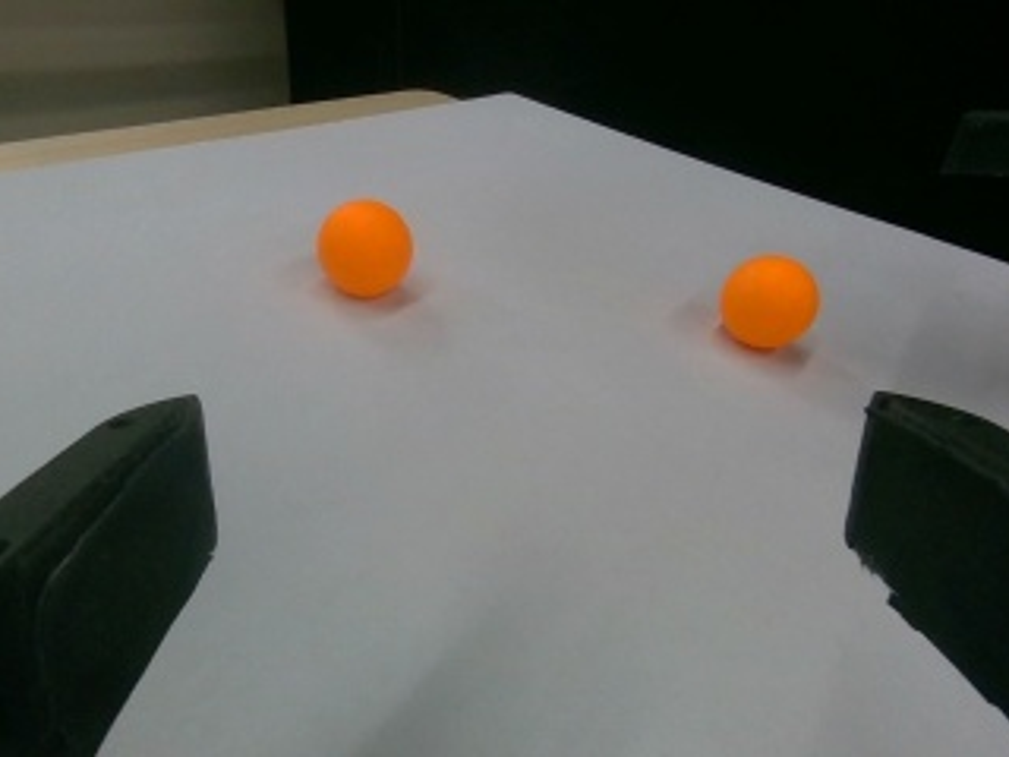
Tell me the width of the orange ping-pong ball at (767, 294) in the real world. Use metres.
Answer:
0.038 meters.
